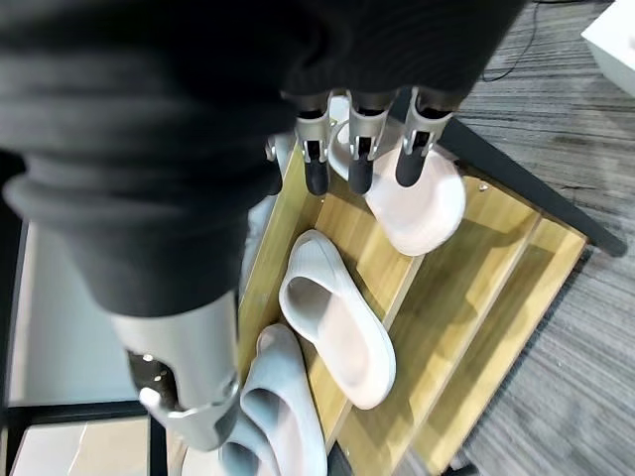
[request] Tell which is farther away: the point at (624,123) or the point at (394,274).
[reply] The point at (624,123)
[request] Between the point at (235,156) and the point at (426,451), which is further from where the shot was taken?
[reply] The point at (426,451)
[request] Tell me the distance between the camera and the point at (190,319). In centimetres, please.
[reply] ~6.3 cm
